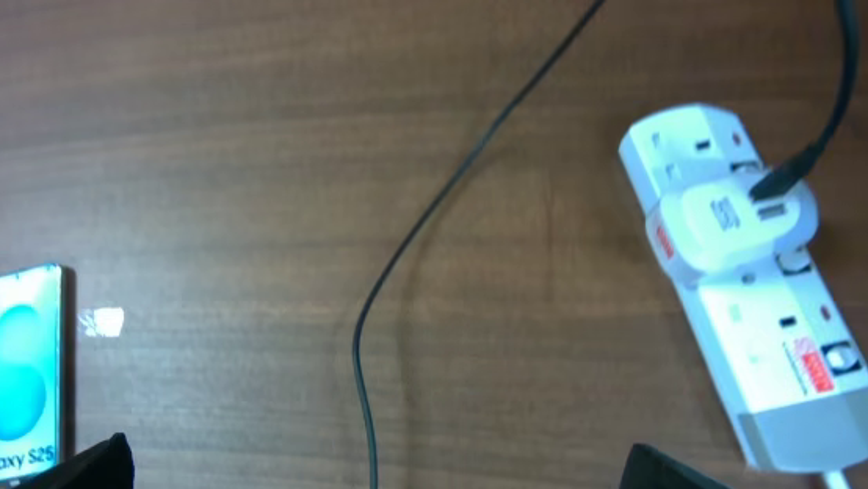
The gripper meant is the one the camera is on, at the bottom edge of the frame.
How far does the TCP still need to travel forward to reach the level of the phone, in mm? Answer in JSON.
Answer: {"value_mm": 230}
Is the tool tip left of the phone? Answer in JSON.
Answer: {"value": false}
